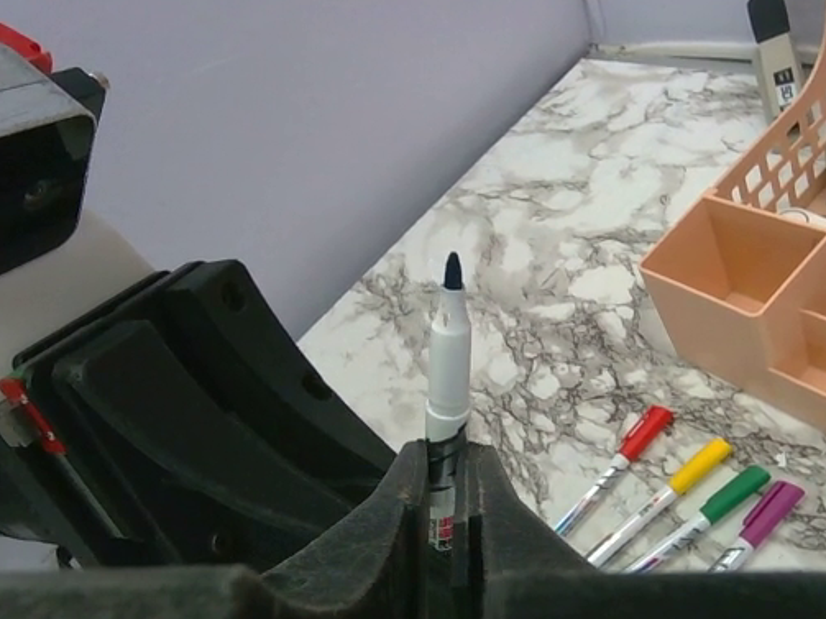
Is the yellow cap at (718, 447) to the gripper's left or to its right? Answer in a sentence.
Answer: The answer is right.
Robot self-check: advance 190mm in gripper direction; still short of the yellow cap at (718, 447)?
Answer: Nope
